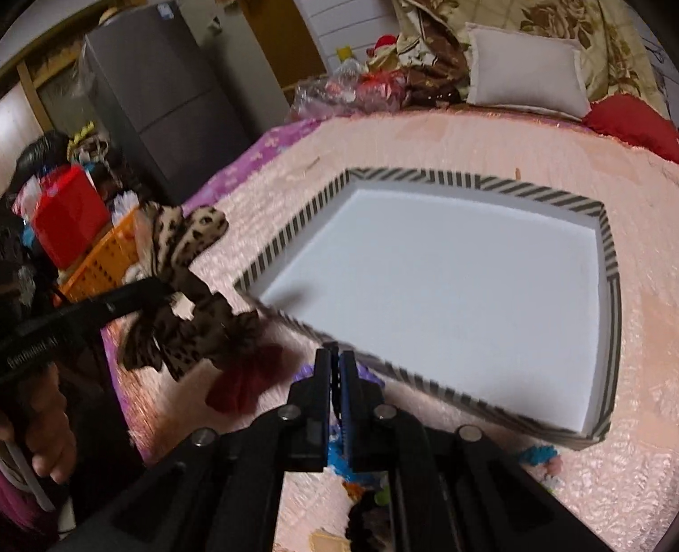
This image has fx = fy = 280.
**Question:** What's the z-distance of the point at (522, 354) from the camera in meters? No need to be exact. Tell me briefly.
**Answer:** Somewhere near 0.16 m.

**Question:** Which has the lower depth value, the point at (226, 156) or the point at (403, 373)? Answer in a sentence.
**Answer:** Pretty sure it's the point at (403, 373).

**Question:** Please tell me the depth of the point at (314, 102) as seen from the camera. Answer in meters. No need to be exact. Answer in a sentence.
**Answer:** I'd say 0.80 m.

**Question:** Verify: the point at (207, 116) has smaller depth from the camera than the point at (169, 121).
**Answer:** No.

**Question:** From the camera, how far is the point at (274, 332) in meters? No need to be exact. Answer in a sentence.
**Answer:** The depth is 0.25 m.

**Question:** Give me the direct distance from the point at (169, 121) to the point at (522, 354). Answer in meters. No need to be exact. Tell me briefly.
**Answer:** About 1.49 m.

